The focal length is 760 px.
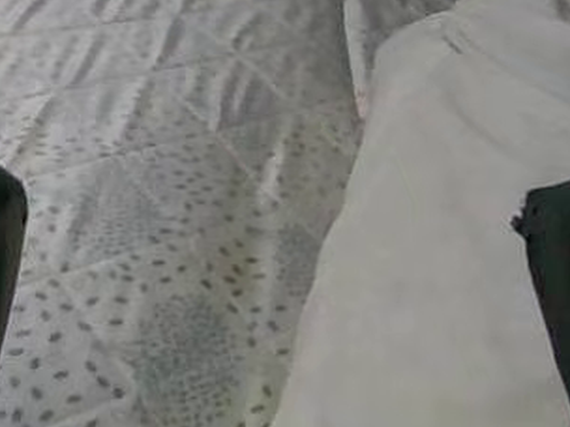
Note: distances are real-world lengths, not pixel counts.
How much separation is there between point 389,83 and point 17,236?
514 millimetres

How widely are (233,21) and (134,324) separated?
0.424 metres

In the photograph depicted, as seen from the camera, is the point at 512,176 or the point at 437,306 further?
the point at 512,176

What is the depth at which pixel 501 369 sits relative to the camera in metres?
0.333

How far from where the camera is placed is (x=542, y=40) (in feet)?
1.791

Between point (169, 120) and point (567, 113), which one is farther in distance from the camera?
point (169, 120)

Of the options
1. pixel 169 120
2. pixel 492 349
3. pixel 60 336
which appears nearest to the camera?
pixel 492 349

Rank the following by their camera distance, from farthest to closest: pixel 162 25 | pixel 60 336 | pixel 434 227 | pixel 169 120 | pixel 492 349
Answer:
pixel 162 25 > pixel 169 120 > pixel 60 336 > pixel 434 227 > pixel 492 349

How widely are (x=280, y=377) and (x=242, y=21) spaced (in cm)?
44.7

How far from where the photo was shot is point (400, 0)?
917 mm

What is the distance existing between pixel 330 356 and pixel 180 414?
11.5 cm

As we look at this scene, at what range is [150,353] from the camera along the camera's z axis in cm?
46.5

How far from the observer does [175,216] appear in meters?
0.560

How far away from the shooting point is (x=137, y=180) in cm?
57.8

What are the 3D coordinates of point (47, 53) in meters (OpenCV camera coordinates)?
(-0.219, -0.147, 0.683)

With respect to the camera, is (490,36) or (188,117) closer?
(490,36)

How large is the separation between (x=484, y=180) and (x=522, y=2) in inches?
9.74

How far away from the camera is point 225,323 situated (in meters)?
0.499

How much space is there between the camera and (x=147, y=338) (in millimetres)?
472

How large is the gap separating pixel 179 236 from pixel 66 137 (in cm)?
13.6

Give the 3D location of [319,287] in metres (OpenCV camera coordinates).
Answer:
(0.018, 0.041, 0.430)

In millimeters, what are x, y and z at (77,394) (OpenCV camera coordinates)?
(-117, 102, 430)

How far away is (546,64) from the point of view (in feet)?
1.681
